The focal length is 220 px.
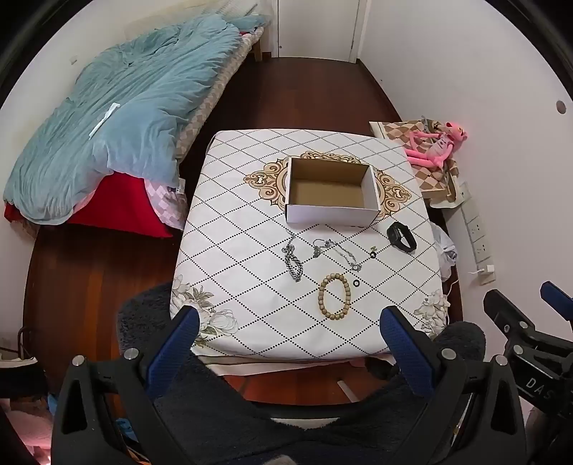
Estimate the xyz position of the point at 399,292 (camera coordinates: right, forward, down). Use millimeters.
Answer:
(223, 394, 99)

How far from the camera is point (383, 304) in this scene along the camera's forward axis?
38.5 centimetres

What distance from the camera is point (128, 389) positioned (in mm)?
45

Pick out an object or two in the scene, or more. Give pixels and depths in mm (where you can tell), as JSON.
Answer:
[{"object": "empty cardboard box", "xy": [331, 190], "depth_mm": 482}, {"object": "wooden bead bracelet", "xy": [333, 296]}]

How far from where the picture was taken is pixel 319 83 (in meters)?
1.506

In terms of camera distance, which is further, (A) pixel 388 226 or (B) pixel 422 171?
(B) pixel 422 171

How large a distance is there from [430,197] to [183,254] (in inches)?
35.67

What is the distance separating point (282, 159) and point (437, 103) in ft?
3.229

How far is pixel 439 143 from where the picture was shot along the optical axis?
736 millimetres

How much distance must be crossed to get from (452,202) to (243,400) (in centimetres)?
103.3

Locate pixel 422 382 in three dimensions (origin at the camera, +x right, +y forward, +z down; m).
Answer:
(0.052, 0.061, 0.054)

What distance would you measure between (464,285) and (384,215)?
0.652m

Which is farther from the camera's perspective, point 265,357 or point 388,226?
point 388,226

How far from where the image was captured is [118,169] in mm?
411

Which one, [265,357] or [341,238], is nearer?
[265,357]

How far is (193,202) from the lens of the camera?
1.545 feet

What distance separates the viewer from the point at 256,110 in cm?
130.5

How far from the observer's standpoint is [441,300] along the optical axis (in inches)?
15.00
